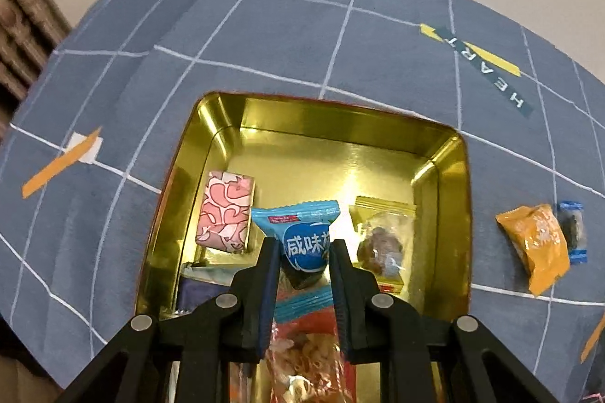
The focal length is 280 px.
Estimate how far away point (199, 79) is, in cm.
23.2
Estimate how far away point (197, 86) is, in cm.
22.8
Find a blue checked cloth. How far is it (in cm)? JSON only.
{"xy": [287, 37], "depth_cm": 25.8}
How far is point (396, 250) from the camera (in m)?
0.162
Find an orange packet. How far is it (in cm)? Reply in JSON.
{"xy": [534, 244], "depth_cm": 16.5}
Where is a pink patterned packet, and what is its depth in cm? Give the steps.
Position in the image: (226, 211)
Endpoints: (219, 249), (233, 173)
Apparent span = √((233 − 219)² + (249 − 173)²) = 77 px
True span ≈ 4.8 cm
Depth = focal length × true span / apparent span = 280 × 4.8 / 77 = 17.5 cm
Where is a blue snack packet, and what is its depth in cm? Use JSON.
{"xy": [304, 246], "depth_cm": 11.9}
